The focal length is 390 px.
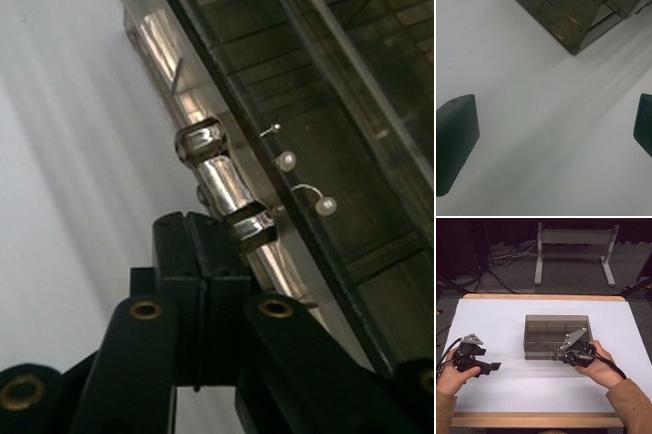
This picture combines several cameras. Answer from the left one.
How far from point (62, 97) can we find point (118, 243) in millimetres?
80

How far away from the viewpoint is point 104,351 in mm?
58

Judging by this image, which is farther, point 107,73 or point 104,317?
point 107,73

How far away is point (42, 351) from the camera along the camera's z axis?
157 millimetres

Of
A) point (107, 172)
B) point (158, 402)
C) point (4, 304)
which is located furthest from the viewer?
point (107, 172)

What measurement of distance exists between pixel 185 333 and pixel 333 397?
0.031 m

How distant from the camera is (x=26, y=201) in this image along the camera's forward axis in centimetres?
17.1

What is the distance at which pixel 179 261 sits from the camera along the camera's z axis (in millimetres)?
82

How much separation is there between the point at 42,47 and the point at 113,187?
8.5cm

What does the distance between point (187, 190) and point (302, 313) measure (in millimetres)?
127

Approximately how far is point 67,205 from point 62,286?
3.8 cm

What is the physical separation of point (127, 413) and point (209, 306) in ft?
0.101

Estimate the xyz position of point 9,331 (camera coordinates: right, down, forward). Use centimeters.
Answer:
(-8.8, 4.9, 15.6)

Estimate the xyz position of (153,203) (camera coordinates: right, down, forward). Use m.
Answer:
(-0.031, -0.007, 0.186)

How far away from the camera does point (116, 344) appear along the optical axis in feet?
0.198

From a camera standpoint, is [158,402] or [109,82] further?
[109,82]

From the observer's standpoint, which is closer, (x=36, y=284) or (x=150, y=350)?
(x=150, y=350)

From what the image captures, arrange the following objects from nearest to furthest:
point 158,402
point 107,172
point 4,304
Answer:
point 158,402 < point 4,304 < point 107,172

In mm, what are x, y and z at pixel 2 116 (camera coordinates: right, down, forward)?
(-104, -49, 178)

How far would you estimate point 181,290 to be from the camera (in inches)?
3.00

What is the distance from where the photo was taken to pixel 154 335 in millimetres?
63

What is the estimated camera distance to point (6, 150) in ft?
0.571

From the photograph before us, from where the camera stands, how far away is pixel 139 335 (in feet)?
0.206
